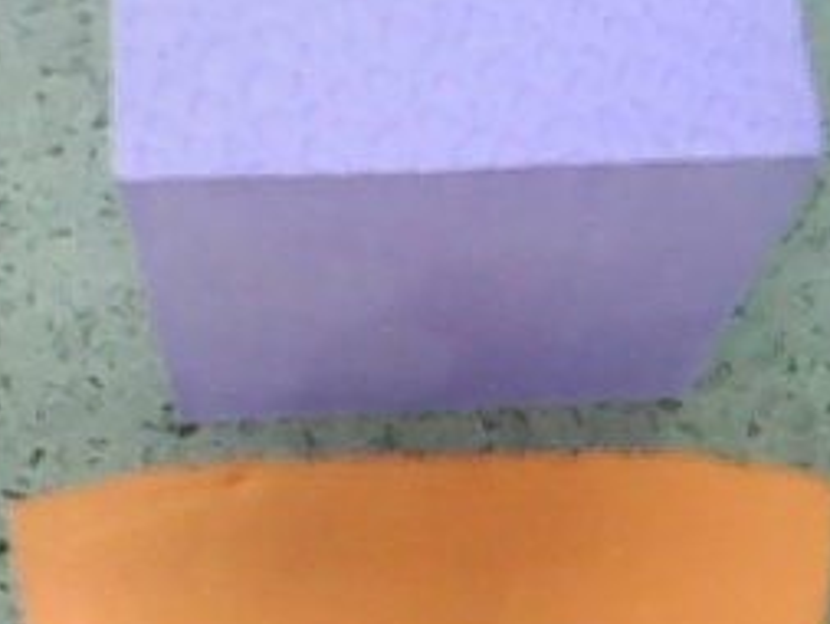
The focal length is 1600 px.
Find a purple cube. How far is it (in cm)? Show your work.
Pixel: (467, 116)
Opposite edges: (116, 45), (805, 45)
Apparent span = 805 - 116 = 689 px
Real span ≈ 5.9 cm
Depth = focal length * real span / apparent span = 1600 * 5.9 / 689 = 13.7 cm
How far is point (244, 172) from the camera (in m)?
0.133
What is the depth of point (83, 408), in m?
0.187
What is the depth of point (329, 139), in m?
0.134
